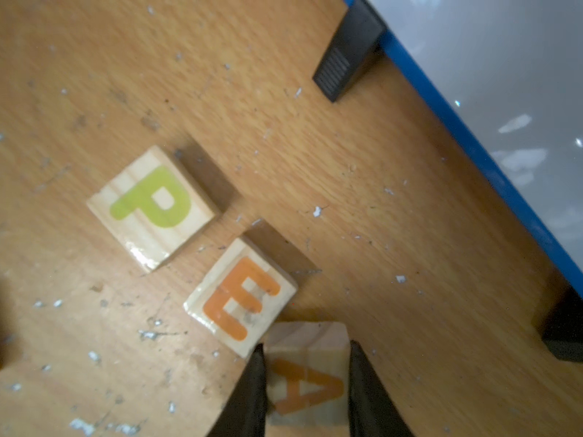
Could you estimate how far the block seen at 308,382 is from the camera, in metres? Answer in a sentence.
The distance between the lens and the block seen at 308,382 is 0.082 metres.
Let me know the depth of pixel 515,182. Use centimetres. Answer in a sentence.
The depth of pixel 515,182 is 8.7 centimetres.
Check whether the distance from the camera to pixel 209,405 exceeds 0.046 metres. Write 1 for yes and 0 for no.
1
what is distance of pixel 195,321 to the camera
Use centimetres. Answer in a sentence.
Pixel 195,321 sits 9.9 centimetres from the camera.
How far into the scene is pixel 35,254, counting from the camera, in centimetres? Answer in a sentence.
Along the camera's viewing axis, pixel 35,254 is 9.3 centimetres out.
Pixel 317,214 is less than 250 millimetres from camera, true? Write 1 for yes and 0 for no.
1
